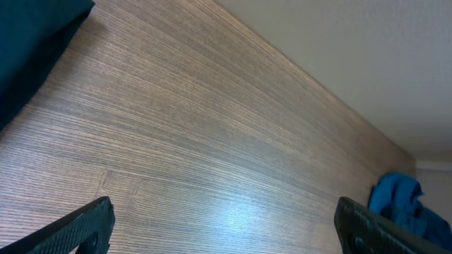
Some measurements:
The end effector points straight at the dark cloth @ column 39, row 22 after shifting 14.7 cm left and 6.8 cm up.
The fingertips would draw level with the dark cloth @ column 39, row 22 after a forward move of 12.6 cm.
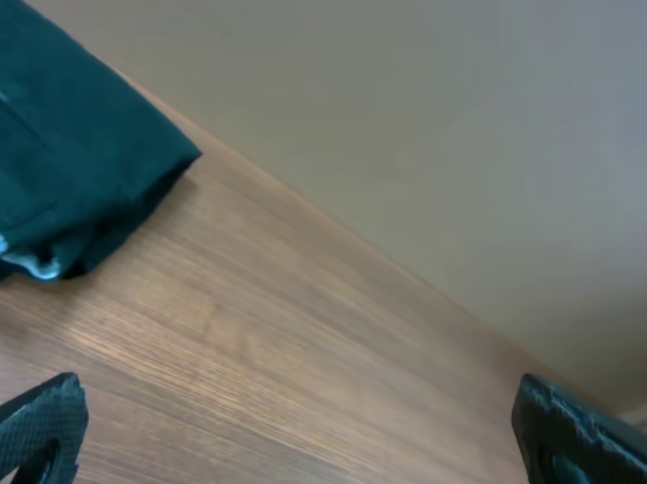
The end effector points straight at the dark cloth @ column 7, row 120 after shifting 18.9 cm left and 1.7 cm up.
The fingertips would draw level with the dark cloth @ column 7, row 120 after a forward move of 21.4 cm.
